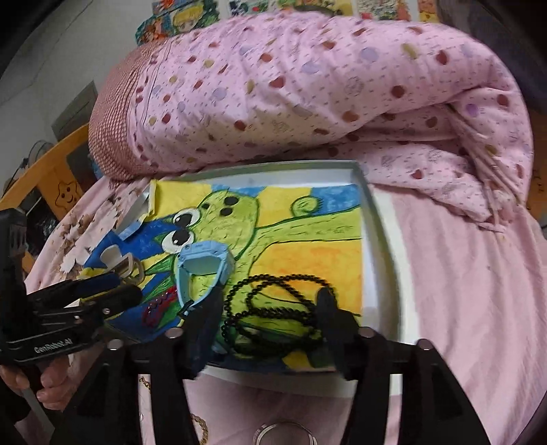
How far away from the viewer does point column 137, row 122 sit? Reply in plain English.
The z-distance from the camera to point column 137, row 122 is 29.3 cm.
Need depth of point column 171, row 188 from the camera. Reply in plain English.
The estimated depth of point column 171, row 188 from the camera is 32.1 cm.
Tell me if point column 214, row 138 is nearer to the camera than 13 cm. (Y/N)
N.
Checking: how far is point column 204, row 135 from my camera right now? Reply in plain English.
Point column 204, row 135 lies at roughly 27.8 cm from the camera.
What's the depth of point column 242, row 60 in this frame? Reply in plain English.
The camera is separated from point column 242, row 60 by 20.3 cm.
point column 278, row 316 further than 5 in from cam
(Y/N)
Y.
